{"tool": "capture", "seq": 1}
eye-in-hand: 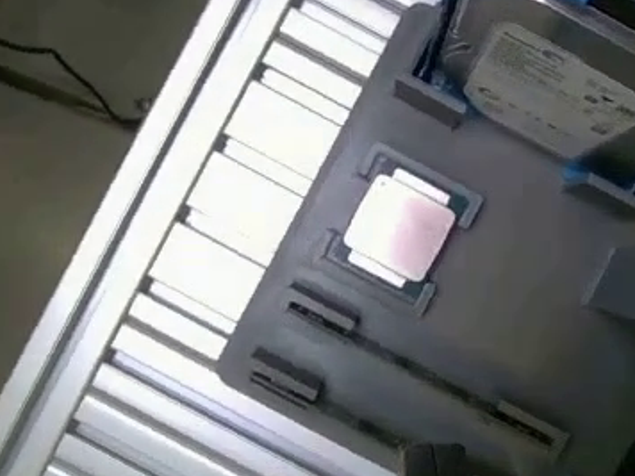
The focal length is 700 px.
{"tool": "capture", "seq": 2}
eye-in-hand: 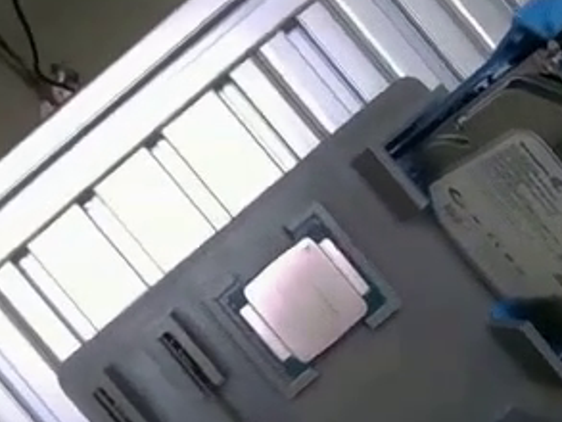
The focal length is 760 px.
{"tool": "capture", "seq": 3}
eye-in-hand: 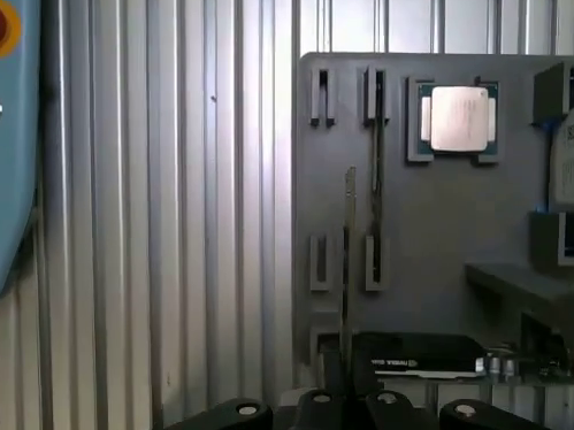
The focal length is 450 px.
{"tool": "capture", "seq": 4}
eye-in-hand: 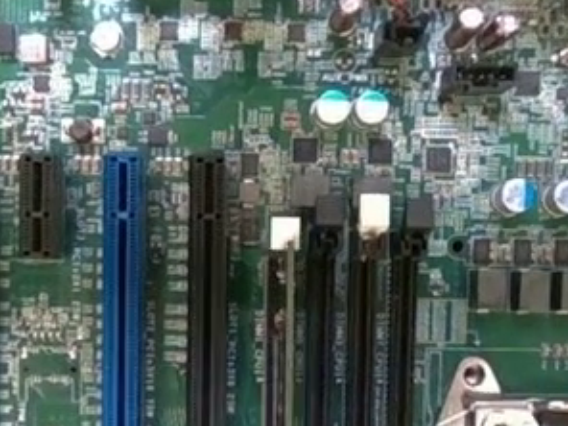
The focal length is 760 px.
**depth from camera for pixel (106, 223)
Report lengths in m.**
0.182 m.

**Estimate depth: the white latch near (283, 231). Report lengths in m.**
0.180 m.

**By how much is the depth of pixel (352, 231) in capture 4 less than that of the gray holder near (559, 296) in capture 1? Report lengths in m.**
0.140 m.

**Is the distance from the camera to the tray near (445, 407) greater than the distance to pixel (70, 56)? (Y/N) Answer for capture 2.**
N.

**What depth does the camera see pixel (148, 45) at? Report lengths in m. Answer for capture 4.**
0.193 m.

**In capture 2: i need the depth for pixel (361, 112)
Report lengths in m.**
0.345 m.

